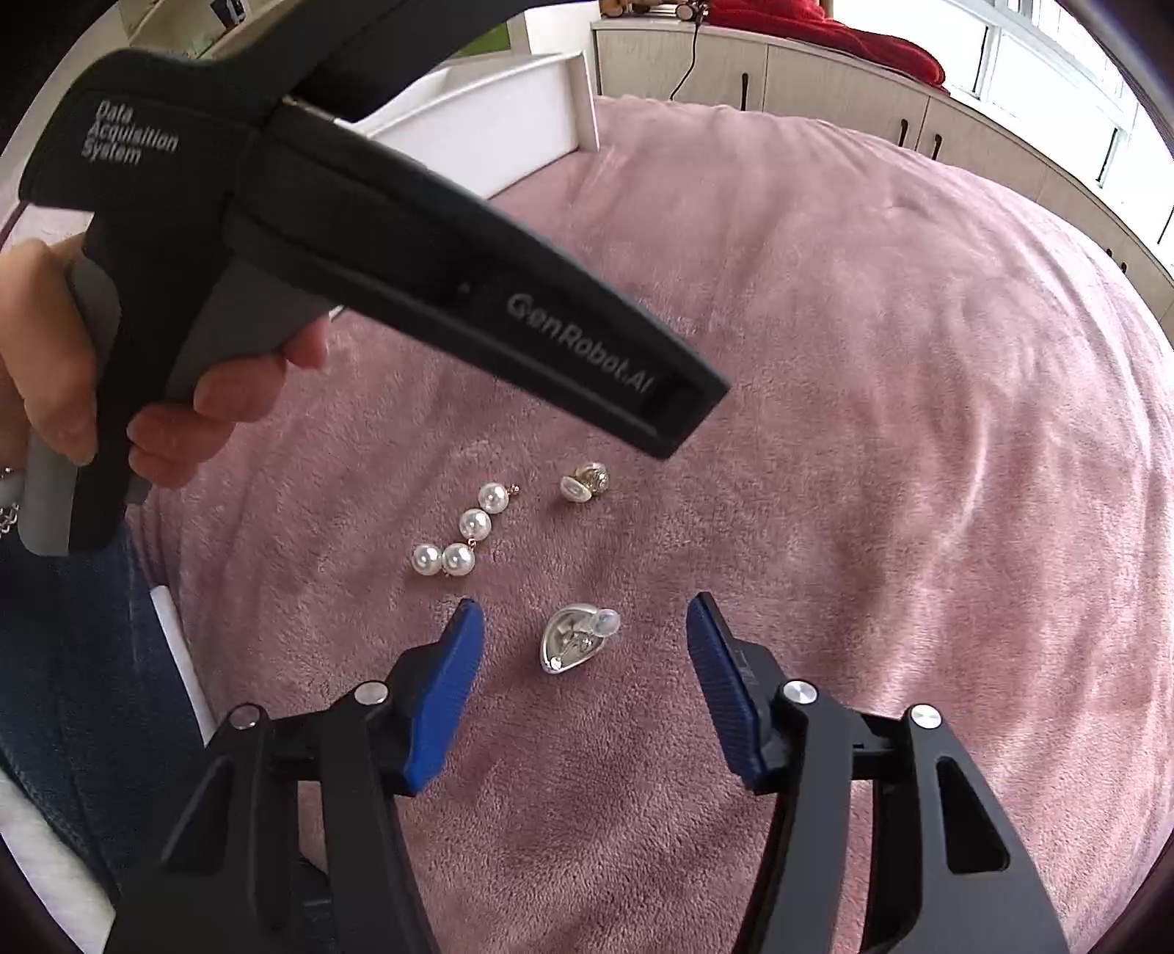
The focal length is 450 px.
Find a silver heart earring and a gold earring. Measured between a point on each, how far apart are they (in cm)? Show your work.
Silver heart earring: at (577, 637), depth ≈ 13.8 cm
Gold earring: at (585, 481), depth ≈ 16.8 cm
Gap in the image plane ≈ 5.0 cm
Depth gap = 16.8 − 13.8 = 3.0 cm
Total distance = √(gap in the image plane² + depth gap²) = √(5.0² + 3.0²) = 5.8 cm
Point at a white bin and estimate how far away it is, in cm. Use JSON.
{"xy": [483, 118], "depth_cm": 23.1}
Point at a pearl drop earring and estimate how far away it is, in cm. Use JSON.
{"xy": [476, 525], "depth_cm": 15.9}
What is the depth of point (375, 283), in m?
0.047
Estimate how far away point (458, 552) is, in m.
0.153
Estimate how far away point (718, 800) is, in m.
0.107
